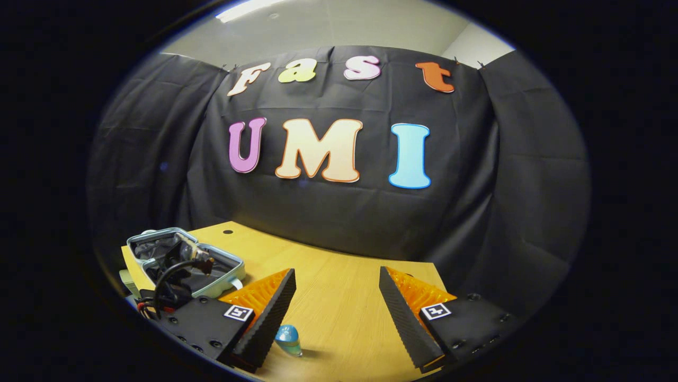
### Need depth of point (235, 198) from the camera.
roughly 801 millimetres

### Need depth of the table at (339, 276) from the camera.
roughly 549 millimetres

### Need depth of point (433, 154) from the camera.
roughly 616 millimetres

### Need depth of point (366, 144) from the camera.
roughly 665 millimetres

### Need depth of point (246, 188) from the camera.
roughly 771 millimetres

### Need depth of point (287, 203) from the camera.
roughly 740 millimetres

